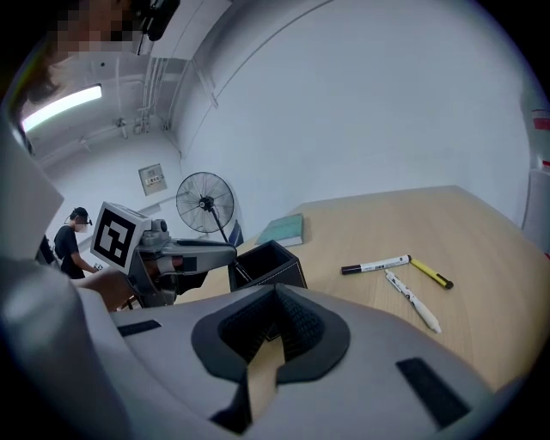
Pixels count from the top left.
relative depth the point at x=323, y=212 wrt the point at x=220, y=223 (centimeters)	-104.3
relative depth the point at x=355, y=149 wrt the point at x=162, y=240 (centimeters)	46.9
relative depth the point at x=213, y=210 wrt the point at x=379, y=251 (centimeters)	134.7
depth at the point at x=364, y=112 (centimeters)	49.0
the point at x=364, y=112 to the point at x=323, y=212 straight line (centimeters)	60.3
